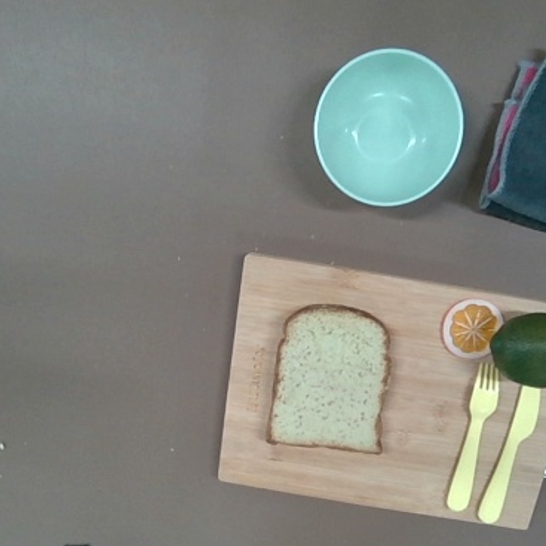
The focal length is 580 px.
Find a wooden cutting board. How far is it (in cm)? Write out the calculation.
Position in the image: (405, 478)
Edge pixels: (382, 508), (419, 282)
Apparent size = sqrt((419 - 382)^2 + (508 - 282)^2) = 229 px
Actual size ≈ 23.7 cm
Distance = focal length * actual size / apparent size = 580 * 23.7 / 229 = 60.0 cm
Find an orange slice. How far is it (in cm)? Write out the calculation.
Position in the image: (471, 322)
Edge pixels: (456, 355), (482, 300)
Apparent size = sqrt((482 - 456)^2 + (355 - 300)^2) = 61 px
Actual size ≈ 5.7 cm
Distance = focal length * actual size / apparent size = 580 * 5.7 / 61 = 54.2 cm
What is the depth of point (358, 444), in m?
0.580
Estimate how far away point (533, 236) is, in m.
0.529
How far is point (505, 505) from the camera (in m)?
0.592
